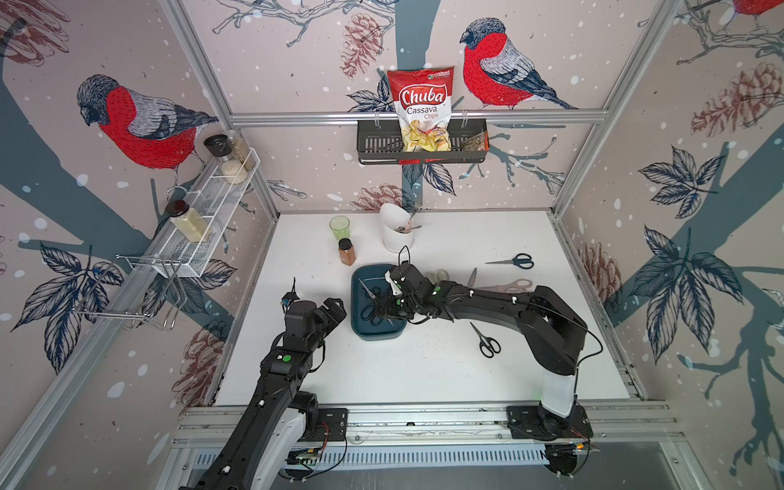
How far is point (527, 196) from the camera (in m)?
1.24
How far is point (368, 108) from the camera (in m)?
0.96
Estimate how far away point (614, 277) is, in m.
0.95
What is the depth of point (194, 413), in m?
0.78
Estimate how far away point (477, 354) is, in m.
0.87
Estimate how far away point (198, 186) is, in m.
0.80
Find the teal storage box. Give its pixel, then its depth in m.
(366, 280), 1.006 m
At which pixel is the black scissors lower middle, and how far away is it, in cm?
(377, 313), 84.5 cm
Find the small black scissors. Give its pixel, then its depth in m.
(377, 312), 0.846 m
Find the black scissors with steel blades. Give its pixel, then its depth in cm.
(473, 278), 102.4 cm
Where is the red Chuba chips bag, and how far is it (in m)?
(424, 112), 0.839 m
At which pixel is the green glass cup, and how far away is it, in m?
(341, 226), 1.107 m
